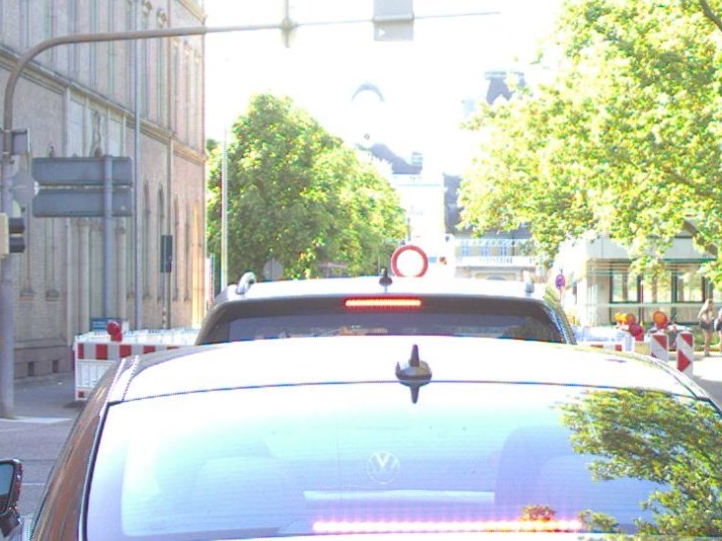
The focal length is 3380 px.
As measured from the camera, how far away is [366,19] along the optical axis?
48.0m

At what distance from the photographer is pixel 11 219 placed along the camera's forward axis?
187 ft

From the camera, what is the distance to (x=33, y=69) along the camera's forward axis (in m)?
59.3

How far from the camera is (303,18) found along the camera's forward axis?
158 ft

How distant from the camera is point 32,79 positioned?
5876cm

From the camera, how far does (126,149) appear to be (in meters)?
72.8

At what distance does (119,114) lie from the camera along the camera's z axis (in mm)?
70350

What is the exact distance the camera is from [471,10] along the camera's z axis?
47.8m
